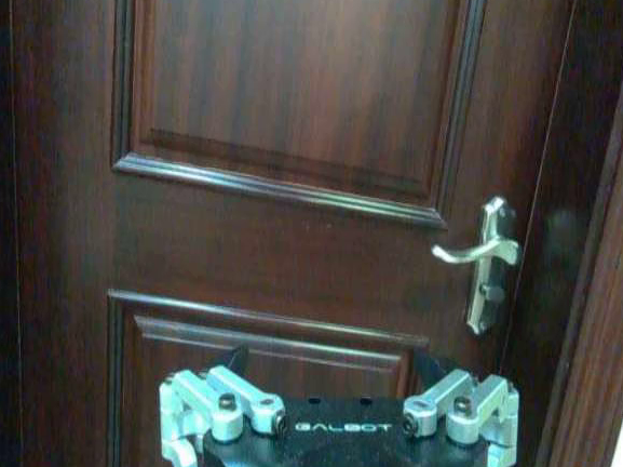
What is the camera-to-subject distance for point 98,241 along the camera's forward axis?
1.599 feet

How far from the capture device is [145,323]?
508 mm

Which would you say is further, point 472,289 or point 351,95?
point 472,289

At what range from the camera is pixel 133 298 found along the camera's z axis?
0.502 meters

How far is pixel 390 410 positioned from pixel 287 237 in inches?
13.99

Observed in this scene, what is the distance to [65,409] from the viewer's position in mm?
525

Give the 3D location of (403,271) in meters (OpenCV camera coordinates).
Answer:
(0.133, 0.042, 0.511)

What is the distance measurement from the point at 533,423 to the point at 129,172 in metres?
0.596

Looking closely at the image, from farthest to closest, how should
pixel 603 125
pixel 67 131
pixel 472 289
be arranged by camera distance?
1. pixel 472 289
2. pixel 67 131
3. pixel 603 125

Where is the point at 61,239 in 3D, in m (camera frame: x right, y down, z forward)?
(-0.341, 0.006, 0.484)

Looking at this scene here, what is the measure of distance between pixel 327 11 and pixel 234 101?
14.6 cm

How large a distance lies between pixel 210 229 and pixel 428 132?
0.315 meters

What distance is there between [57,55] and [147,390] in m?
0.359

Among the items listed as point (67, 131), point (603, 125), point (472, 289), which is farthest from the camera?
point (472, 289)

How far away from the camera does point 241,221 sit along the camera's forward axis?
0.489m

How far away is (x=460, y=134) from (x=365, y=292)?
0.210 meters

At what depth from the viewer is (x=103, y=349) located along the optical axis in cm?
51.3

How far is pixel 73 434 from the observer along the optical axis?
0.532m

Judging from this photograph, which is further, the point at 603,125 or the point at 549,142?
the point at 549,142

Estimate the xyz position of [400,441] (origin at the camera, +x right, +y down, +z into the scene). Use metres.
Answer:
(0.034, 0.060, 0.134)

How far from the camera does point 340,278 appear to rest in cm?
50.8

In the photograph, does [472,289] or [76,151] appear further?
[472,289]

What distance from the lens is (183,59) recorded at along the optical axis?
17.94 inches
